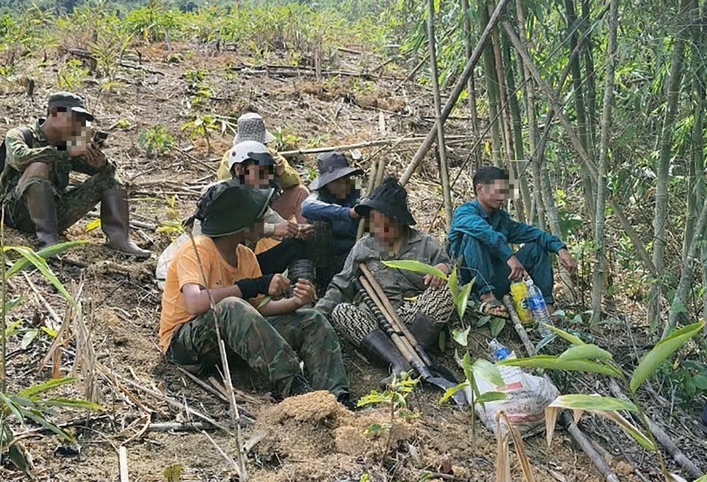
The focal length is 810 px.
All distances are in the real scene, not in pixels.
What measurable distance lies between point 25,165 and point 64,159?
201 mm

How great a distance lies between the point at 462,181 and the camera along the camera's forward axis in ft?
21.4

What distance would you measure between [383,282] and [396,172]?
2460 millimetres

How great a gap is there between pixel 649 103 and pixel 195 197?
301 centimetres

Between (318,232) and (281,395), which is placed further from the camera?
(318,232)

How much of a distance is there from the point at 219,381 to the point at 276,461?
77 centimetres

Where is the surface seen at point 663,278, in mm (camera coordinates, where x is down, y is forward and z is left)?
(188, 4046, -1552)

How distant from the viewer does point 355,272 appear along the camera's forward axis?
4045 millimetres

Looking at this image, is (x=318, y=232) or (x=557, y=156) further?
(x=557, y=156)

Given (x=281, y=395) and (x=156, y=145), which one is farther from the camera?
(x=156, y=145)

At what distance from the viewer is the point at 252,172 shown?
162 inches

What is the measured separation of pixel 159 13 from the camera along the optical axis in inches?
395

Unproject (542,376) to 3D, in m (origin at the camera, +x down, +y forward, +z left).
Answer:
(0.59, 3.51, -0.82)

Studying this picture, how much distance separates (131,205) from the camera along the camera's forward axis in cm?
541

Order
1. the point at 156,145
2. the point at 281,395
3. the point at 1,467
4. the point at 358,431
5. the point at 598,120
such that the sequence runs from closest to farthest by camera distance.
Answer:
the point at 1,467, the point at 358,431, the point at 281,395, the point at 598,120, the point at 156,145

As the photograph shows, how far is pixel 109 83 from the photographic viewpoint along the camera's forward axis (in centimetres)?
736

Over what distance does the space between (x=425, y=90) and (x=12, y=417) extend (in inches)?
282

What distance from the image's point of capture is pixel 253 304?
3.44 meters

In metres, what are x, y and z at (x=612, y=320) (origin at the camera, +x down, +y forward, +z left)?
(0.39, 3.96, -1.27)

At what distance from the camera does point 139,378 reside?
3210mm

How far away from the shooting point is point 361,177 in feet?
19.4

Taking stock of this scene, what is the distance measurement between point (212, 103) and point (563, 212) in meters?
4.03

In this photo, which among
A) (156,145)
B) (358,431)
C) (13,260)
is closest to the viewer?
(358,431)
